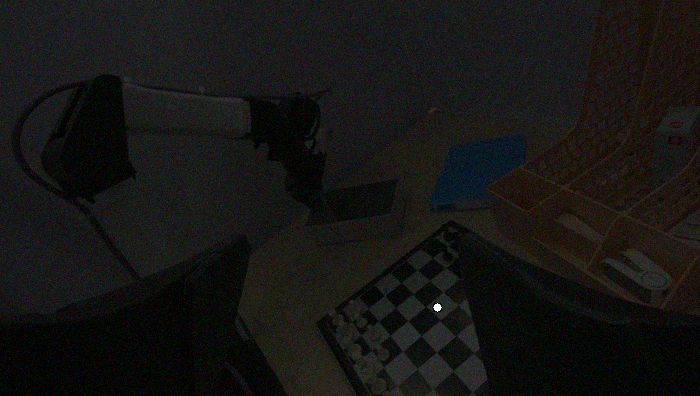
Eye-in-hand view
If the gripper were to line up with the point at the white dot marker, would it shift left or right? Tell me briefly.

I'd say right.

